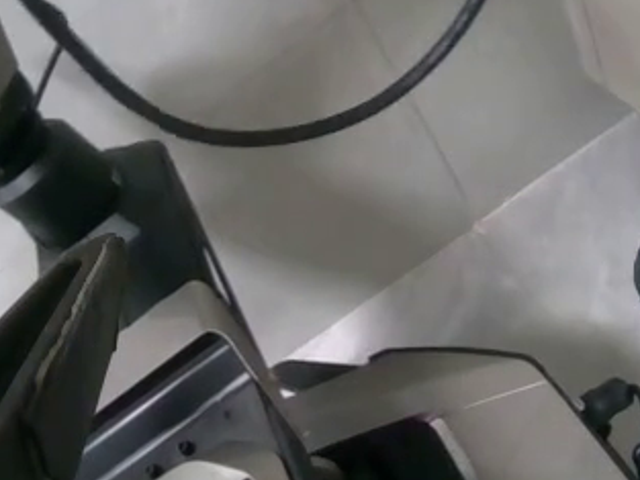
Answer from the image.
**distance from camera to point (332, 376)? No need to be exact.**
0.73m

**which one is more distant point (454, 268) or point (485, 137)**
Point (454, 268)

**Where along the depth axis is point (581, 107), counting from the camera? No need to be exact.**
0.84m

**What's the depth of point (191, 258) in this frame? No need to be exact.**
0.53m

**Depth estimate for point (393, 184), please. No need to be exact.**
0.86m

